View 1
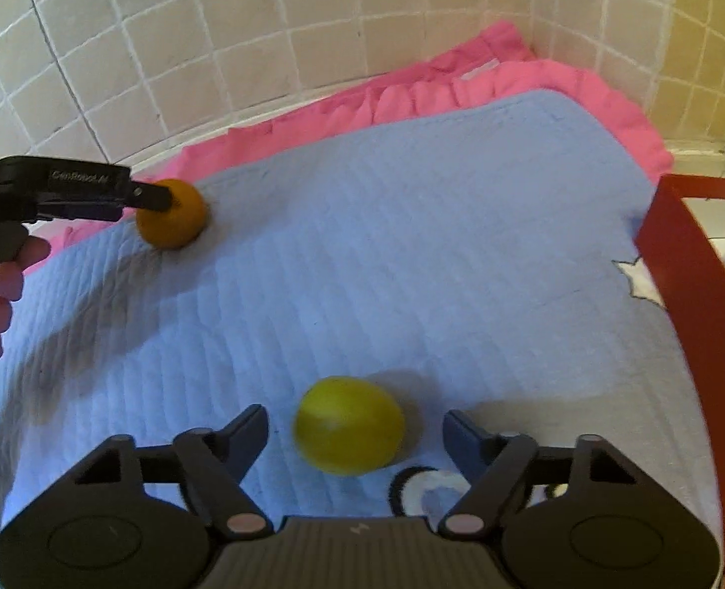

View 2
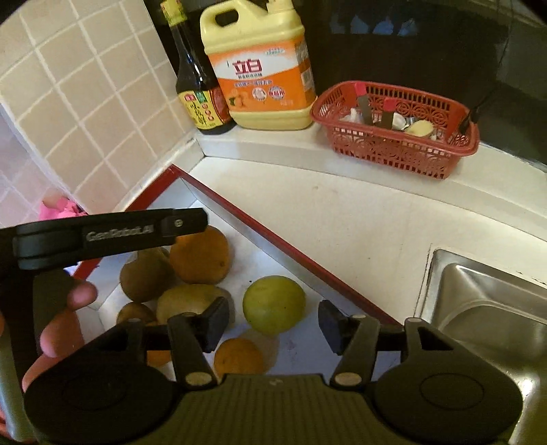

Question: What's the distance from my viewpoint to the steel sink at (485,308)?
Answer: approximately 8.4 inches

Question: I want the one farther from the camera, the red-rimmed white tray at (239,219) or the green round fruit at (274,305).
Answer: the red-rimmed white tray

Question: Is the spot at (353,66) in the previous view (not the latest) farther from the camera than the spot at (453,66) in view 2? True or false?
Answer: true

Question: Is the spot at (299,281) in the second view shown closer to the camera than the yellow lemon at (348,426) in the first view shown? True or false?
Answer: false

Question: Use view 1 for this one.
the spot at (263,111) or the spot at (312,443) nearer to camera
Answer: the spot at (312,443)

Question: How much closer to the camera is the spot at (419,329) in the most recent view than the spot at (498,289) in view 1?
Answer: 5.7 inches

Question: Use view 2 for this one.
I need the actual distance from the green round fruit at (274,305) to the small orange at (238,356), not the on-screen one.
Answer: approximately 2.0 inches

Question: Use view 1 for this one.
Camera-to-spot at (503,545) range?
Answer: approximately 1.8 inches

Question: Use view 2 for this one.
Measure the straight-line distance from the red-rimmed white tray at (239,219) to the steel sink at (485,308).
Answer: approximately 11.4 inches

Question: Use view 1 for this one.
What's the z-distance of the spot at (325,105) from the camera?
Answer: approximately 13.8 inches

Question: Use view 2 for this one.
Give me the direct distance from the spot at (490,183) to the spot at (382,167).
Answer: approximately 6.3 inches

